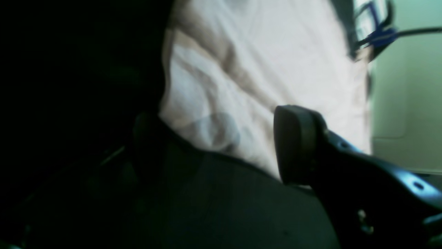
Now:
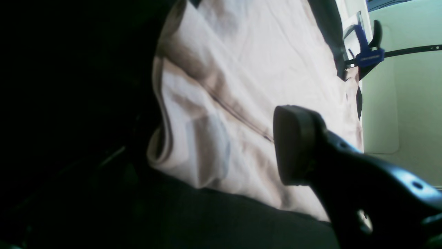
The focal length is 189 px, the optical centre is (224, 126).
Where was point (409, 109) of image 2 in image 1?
[419, 93]
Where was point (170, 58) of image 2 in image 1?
[182, 28]
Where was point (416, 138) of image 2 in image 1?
[424, 123]
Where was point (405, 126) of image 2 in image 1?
[414, 110]
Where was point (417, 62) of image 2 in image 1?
[430, 44]
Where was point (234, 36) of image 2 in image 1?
[243, 10]
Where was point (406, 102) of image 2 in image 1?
[416, 86]
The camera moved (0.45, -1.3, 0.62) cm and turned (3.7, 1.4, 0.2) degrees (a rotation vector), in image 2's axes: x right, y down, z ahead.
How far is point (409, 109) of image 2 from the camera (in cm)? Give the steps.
Match in image 1: (419, 93)
Lens distortion: small
With the camera's turn undone = (419, 93) rotated by (-3.7, -1.4, -0.2) degrees = (408, 105)
Disparity in y = 105 − 109 = -4 px, too small to triangulate
Depth ≈ 60.1 cm
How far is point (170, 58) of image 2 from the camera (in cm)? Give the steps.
Match in image 1: (182, 28)
Lens distortion: small
With the camera's turn undone = (182, 28) rotated by (-3.7, -1.4, -0.2) degrees = (178, 43)
Disparity in y = 43 − 58 = -15 px
Pixels from centre = 43 − 126 = -83 px
Depth = (focal length × move down − pixels from centre × move ahead) ÷ disparity = (189 × (-1.3) − (-83) × 0.62) ÷ (-15) = (-245.7 − (-51.46)) ÷ (-15) = -194.24 ÷ (-15) = 12.9 cm
